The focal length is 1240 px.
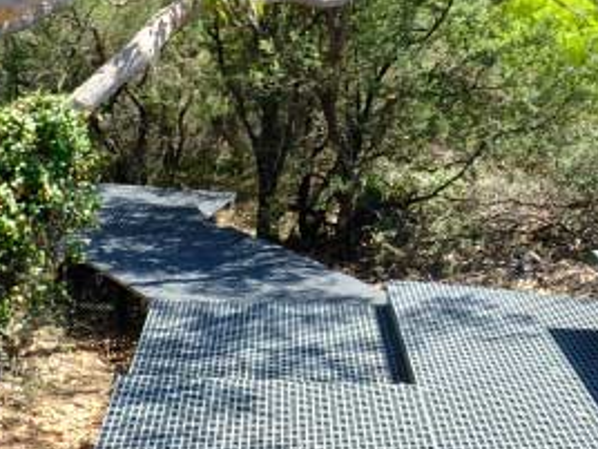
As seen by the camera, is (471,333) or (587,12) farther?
(587,12)

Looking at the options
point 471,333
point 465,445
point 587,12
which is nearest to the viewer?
point 465,445

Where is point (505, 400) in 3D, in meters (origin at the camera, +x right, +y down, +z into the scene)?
(0.99, 0.85, 6.32)

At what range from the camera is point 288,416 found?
6.05 metres

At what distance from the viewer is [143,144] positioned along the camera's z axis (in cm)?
1275

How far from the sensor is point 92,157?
7.47m

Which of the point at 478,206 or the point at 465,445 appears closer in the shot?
the point at 465,445

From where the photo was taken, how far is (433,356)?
690cm

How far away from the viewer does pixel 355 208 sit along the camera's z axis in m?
10.5

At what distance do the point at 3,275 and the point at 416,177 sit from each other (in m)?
4.53

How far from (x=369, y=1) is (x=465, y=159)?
154 cm

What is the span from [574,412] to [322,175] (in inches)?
203

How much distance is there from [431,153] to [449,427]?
4.75 meters

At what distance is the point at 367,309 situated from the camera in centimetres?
792

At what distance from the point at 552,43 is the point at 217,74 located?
3.10 metres

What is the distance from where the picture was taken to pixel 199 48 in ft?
37.1

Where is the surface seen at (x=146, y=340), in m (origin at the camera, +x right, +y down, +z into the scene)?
(-0.88, 0.66, 7.13)

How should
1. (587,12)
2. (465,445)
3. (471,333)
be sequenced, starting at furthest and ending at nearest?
(587,12)
(471,333)
(465,445)

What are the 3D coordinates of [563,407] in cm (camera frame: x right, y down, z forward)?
(126, 87, 628)

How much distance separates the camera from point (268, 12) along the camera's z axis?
10.0 meters

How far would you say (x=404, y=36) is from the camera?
9797mm

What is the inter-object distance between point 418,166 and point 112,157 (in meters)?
3.65

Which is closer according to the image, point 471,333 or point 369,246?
point 471,333
